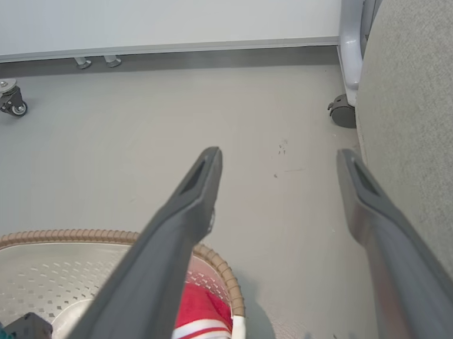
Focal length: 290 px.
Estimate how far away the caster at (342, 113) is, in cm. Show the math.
Real size ~ 6.1 cm
Opposite edges: (335, 98), (350, 128)
Size in the image = sqrt((350 - 335)**2 + (128 - 98)**2) = 34 px
Depth = focal length * real size / size in the image = 290 * 6.1 / 34 = 52.0 cm
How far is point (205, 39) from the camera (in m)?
0.645
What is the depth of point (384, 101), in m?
0.261
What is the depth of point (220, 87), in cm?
66.0
